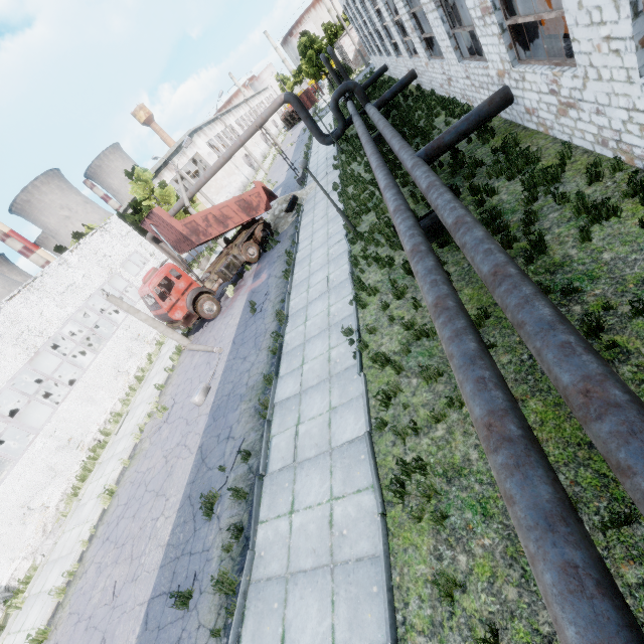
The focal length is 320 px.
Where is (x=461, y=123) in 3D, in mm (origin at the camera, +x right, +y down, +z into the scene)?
(4301, -6133, 9938)

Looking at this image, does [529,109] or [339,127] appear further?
[339,127]

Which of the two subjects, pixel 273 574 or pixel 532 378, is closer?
pixel 532 378

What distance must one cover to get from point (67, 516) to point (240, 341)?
34.4 ft

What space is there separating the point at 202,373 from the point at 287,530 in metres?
9.37

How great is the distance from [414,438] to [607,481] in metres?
2.62

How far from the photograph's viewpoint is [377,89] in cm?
2742

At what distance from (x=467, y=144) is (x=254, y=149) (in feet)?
185

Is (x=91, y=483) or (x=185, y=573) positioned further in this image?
(x=91, y=483)

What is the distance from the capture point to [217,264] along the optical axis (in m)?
18.9

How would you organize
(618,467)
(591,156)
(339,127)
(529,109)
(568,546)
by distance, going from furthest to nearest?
(339,127) → (529,109) → (591,156) → (618,467) → (568,546)

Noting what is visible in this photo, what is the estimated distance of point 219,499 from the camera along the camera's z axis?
8.18 metres

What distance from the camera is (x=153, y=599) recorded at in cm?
750

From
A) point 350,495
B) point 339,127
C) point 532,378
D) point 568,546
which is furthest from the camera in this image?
point 339,127

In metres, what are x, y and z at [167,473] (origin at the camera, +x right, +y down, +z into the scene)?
(-5.16, 5.06, 10.76)

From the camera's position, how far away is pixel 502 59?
8.79 metres

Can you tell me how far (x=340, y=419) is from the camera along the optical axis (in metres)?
7.18

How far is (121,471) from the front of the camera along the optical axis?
527 inches

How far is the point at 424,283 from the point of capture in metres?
6.25

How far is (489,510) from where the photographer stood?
14.4ft

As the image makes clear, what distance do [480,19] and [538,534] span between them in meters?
11.8

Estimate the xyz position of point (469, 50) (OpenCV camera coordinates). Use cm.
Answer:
(559, -1028, 1221)

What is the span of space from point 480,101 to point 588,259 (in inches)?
381
